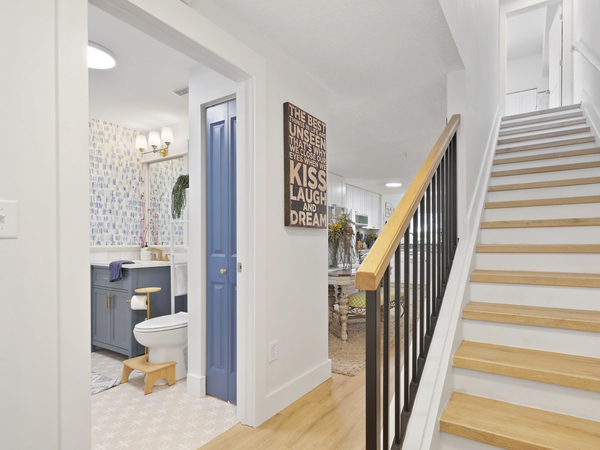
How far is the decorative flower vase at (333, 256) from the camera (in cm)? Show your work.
Edge pixels: (332, 243), (333, 267)
Actual size: about 34.3 cm
Size in pixels = sqrt((333 - 332)^2 + (267 - 243)^2) = 24 px
Focal length: about 310 px
Depth = focal length * actual size / size in pixels = 310 * 34.3 / 24 = 443.0 cm
